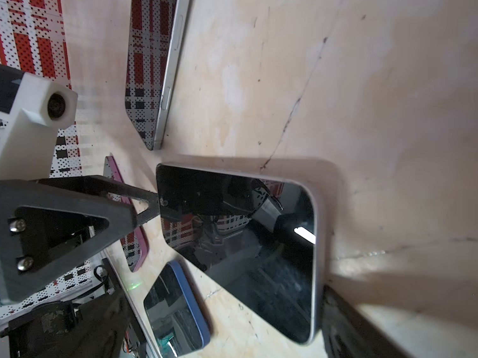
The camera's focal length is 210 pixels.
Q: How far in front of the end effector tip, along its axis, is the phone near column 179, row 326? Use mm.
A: about 60 millimeters
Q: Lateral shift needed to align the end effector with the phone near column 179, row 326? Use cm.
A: 3.5 centimeters left
